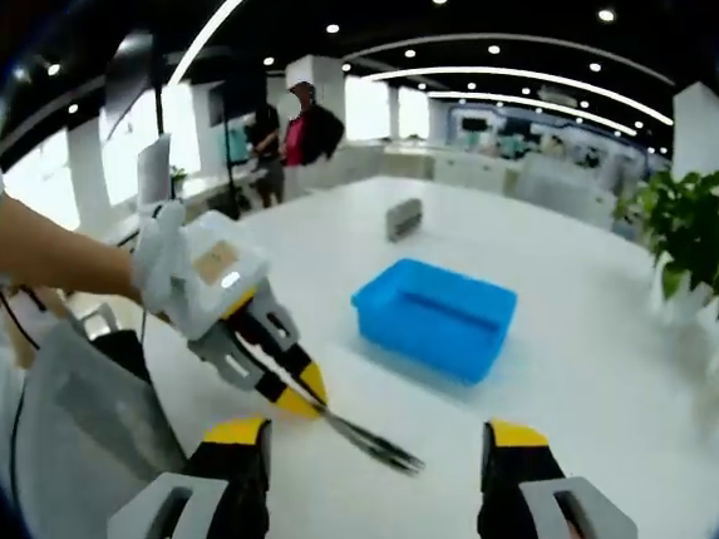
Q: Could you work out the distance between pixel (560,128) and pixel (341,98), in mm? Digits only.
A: 3923
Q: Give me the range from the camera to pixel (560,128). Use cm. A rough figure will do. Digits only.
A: 334
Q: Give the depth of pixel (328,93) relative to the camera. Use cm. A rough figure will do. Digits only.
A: 341
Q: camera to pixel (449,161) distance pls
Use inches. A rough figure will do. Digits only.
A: 99
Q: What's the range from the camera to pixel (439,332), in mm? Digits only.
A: 312
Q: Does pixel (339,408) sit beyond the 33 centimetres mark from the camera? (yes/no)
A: No.
